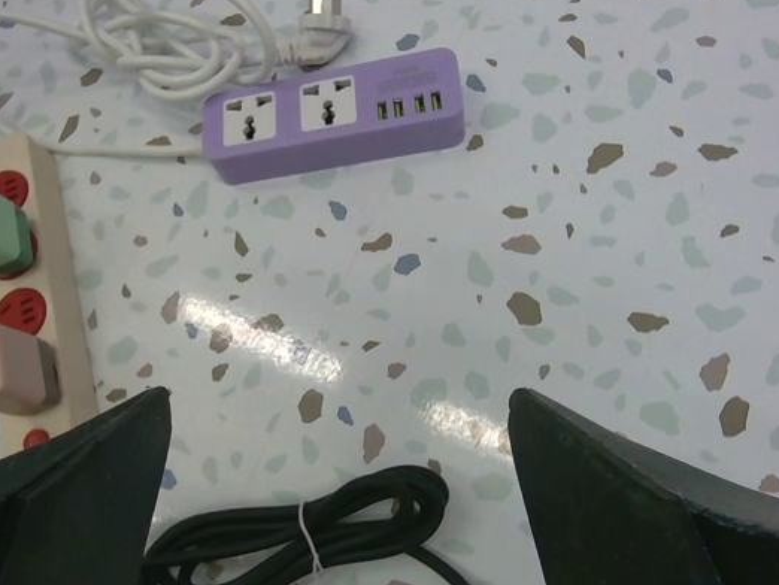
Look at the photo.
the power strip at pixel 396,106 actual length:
0.16 m
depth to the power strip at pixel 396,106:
0.34 m
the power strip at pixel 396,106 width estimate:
0.06 m
